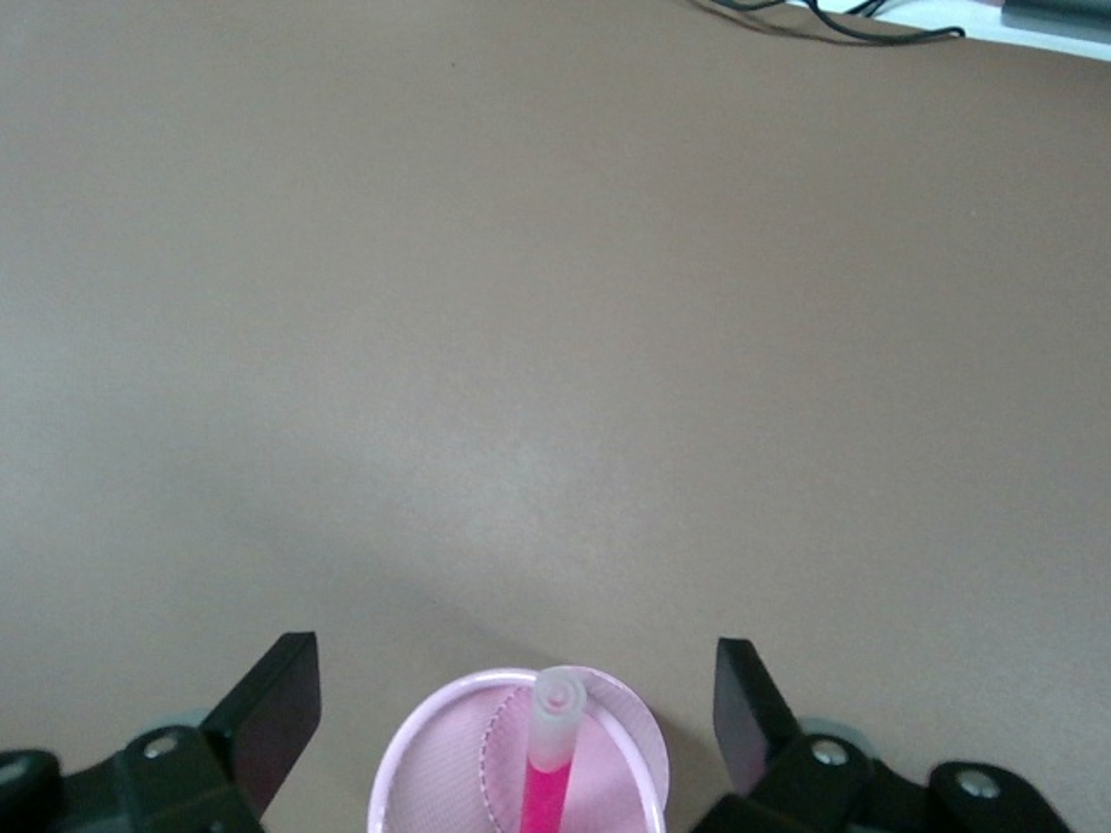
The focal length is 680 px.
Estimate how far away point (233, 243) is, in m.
0.404
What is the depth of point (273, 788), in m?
0.128
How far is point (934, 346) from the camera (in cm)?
30.0
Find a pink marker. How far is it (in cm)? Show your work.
Position in the image: (558, 695)
Opposite edges: (529, 748), (574, 752)
Size in pixels = sqrt((574 - 529)**2 + (752 - 748)**2) = 45 px
Physical size ~ 1.3 cm
Depth = focal length * physical size / size in pixels = 680 * 1.3 / 45 = 19.6 cm
